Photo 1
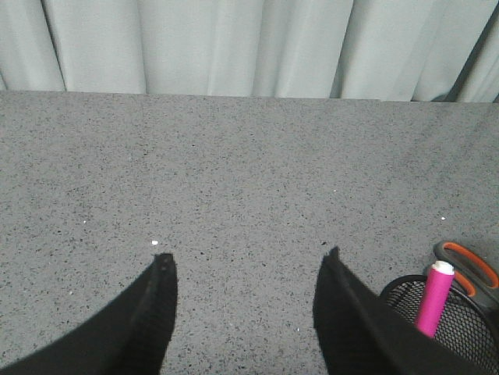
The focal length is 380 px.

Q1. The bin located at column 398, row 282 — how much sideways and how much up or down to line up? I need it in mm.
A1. right 113; down 107

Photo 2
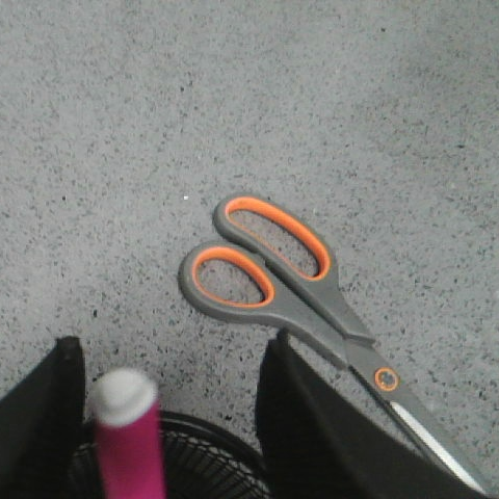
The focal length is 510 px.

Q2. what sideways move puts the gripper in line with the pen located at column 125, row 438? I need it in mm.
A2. left 11

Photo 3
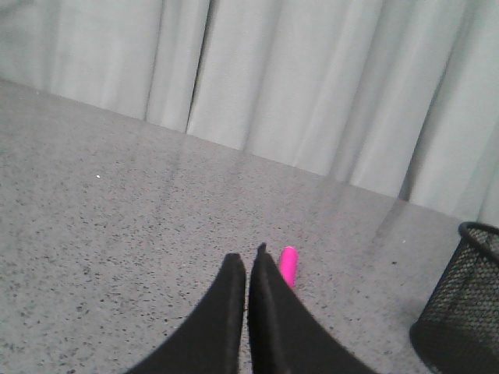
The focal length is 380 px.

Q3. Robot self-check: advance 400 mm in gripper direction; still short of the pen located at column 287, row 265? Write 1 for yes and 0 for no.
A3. 0

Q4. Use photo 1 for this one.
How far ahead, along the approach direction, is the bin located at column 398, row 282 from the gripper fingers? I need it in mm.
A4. 143

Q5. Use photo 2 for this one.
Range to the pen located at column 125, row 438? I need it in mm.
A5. 120

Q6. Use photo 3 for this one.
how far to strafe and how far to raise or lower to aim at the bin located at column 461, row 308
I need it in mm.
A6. right 151; down 113

